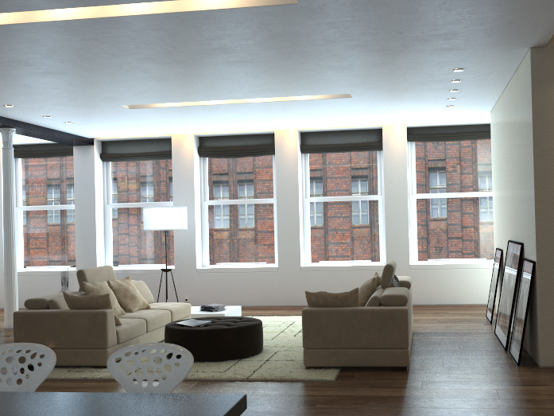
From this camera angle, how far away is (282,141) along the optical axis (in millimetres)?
12079

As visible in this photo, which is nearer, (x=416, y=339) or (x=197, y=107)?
(x=416, y=339)

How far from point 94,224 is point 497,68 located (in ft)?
26.1

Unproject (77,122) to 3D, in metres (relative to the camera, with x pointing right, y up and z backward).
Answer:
(-2.95, 1.27, -10.70)

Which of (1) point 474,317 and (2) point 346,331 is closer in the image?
(2) point 346,331

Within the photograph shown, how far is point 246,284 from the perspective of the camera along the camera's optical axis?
39.9 feet

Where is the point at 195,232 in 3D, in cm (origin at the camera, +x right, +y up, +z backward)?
(-140, -43, -1238)

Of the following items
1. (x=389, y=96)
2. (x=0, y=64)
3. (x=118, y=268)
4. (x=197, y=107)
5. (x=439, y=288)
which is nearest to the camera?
(x=0, y=64)

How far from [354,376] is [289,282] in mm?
5689

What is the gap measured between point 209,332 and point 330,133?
5852 millimetres

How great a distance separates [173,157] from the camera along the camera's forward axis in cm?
1247

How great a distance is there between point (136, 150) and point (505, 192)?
6.86m

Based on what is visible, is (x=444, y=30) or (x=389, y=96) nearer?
(x=444, y=30)

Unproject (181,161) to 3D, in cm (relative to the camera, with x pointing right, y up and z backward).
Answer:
(-166, 82, -1244)

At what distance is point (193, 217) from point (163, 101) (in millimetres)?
3645

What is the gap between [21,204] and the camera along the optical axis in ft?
44.2

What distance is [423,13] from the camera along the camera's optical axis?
5413 millimetres

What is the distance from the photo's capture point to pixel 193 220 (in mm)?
12383

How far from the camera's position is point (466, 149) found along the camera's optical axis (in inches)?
465

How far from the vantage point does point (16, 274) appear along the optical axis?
34.4 feet

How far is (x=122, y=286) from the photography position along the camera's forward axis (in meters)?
8.68

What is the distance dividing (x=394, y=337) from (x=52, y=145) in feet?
29.1

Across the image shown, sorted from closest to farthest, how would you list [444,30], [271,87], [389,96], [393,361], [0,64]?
[444,30] → [393,361] → [0,64] → [271,87] → [389,96]
